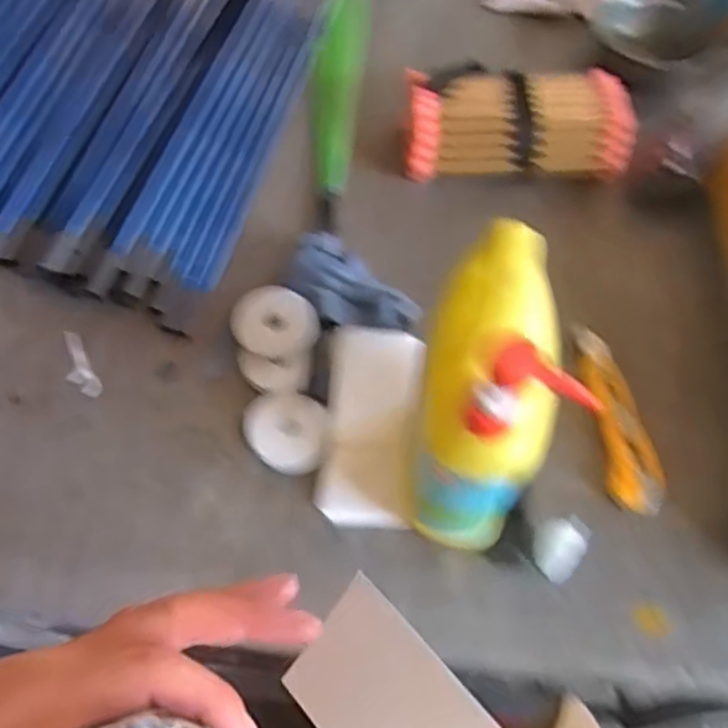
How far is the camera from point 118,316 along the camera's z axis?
2.095ft

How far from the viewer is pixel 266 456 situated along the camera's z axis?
1.889 feet

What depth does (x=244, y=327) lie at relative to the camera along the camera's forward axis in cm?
62.0

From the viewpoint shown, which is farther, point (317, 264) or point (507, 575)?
point (317, 264)

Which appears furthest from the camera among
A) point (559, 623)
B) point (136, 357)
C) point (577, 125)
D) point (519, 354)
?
point (577, 125)

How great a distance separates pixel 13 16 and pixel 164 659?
0.832 metres

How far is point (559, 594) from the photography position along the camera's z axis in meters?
0.531

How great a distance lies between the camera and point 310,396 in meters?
0.599

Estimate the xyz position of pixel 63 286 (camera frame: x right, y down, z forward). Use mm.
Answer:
(-268, -69, 641)

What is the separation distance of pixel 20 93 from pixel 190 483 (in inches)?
19.70

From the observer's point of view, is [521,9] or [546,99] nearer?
[546,99]

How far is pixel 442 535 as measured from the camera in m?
0.517

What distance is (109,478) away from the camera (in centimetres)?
56.3

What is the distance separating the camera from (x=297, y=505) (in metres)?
0.559

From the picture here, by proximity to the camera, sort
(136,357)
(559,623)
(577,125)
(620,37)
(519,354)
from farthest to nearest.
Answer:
(620,37) > (577,125) > (136,357) > (559,623) > (519,354)

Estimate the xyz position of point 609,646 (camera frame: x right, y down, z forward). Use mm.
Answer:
(177, 203, 516)

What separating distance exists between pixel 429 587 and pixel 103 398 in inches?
12.14

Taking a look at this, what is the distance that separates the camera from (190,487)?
1.851 feet

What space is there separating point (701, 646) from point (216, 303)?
1.569 feet

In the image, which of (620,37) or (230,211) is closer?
(230,211)

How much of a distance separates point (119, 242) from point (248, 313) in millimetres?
151

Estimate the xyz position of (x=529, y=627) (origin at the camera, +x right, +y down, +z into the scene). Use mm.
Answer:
(121, 192, 524)

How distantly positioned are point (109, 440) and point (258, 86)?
0.442 metres
